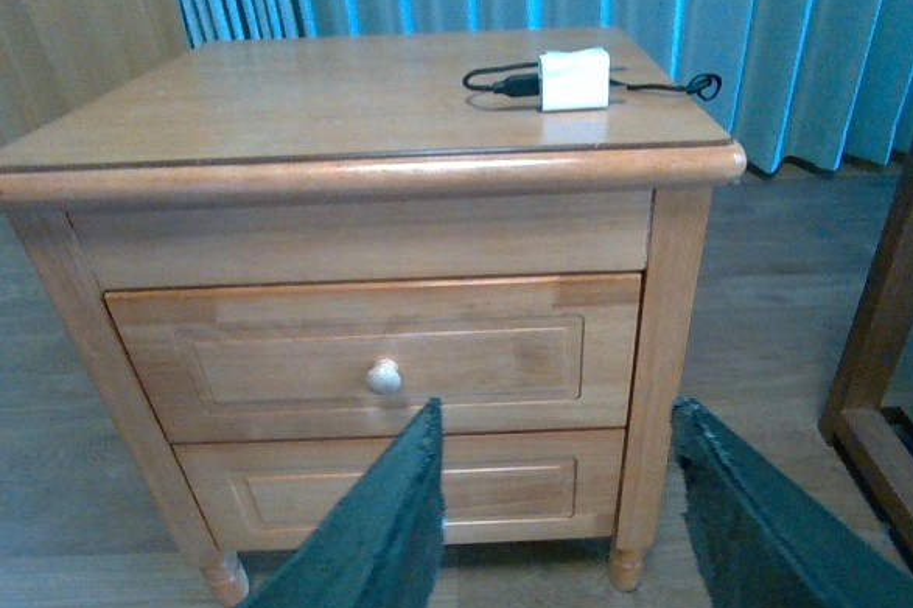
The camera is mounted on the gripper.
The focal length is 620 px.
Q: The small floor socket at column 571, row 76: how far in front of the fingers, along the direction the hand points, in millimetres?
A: Depth-wise, along the approach, the small floor socket at column 571, row 76 lies in front of the fingers by 356 mm.
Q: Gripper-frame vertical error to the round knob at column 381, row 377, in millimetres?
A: The gripper's vertical error to the round knob at column 381, row 377, expressed in its own frame, is 219 mm down.
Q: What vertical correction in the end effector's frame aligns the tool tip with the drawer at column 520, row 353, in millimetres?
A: The up/down offset of the drawer at column 520, row 353 from the tool axis, in the gripper's frame, is 208 mm down.
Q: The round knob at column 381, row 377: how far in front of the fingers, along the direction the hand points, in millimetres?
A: Depth-wise, along the approach, the round knob at column 381, row 377 lies in front of the fingers by 275 mm.
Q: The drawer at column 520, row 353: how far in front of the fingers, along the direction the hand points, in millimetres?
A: Depth-wise, along the approach, the drawer at column 520, row 353 lies in front of the fingers by 289 mm.
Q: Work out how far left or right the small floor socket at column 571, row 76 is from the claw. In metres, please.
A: Lining my fingers up with the small floor socket at column 571, row 76 takes a sideways move of 0.040 m to the right.
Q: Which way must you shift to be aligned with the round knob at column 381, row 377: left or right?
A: The side of the gripper that the round knob at column 381, row 377 is on is the left.
